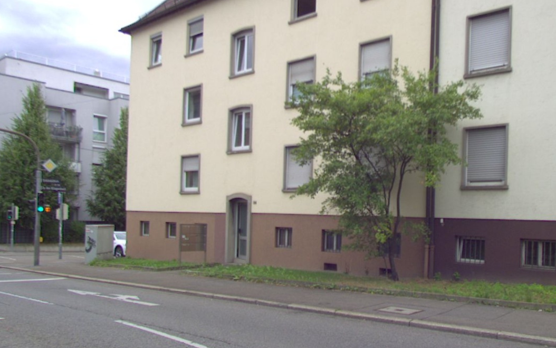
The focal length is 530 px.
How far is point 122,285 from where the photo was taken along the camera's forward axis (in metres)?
15.9

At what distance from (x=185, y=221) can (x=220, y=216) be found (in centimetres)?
236

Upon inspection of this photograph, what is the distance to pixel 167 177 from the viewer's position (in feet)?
79.8

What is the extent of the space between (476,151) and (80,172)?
39.6 metres

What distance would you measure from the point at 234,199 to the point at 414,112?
10.0 metres

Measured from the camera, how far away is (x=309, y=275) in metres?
16.2

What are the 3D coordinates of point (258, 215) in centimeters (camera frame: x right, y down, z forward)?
(-68, 150, 1964)

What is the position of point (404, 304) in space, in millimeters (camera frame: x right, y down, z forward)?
(2578, 2570, 10378)

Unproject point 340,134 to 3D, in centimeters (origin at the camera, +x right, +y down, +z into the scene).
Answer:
(189, -115, 1577)

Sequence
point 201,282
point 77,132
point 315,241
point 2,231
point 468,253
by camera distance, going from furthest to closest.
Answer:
point 77,132, point 2,231, point 315,241, point 201,282, point 468,253

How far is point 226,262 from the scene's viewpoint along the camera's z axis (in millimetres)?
20761

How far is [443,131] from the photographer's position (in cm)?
1413

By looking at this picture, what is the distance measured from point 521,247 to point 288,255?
27.1 feet

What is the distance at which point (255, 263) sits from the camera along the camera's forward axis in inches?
771

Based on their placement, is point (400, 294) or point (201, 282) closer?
point (400, 294)

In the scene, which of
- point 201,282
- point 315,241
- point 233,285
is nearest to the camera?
point 233,285

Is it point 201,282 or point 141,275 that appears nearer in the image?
point 201,282

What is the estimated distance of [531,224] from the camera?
1227cm

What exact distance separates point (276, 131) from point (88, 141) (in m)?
32.8

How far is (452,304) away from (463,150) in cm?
513

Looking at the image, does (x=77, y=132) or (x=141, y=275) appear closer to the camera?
(x=141, y=275)

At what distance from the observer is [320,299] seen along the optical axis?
1143cm

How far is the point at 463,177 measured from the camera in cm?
1373
